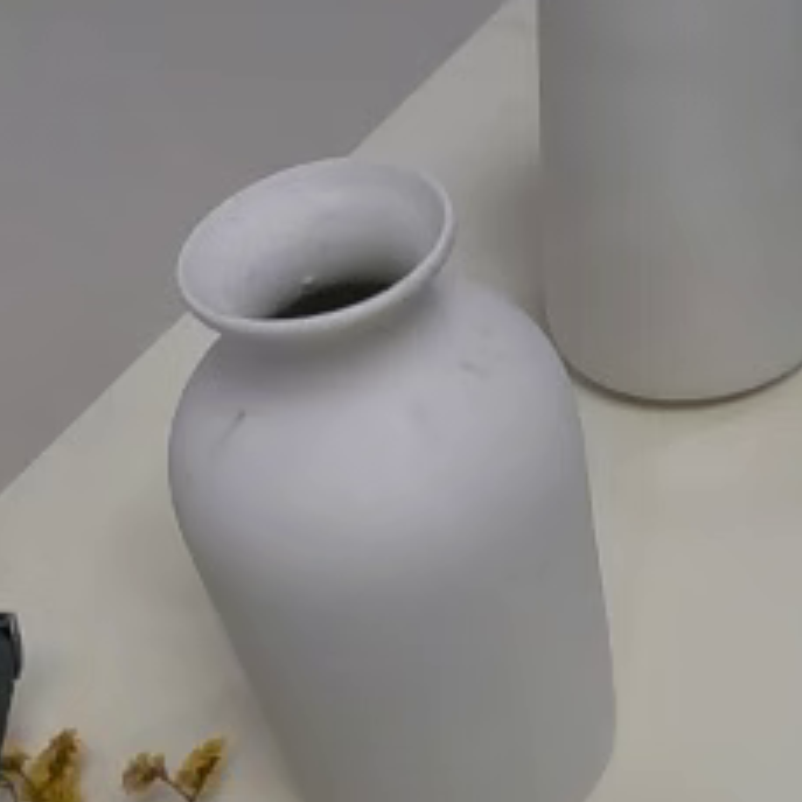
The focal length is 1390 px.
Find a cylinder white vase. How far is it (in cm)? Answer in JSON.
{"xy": [376, 443], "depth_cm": 21.6}
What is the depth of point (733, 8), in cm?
29.2
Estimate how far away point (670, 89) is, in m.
0.30
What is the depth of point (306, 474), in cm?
21.7
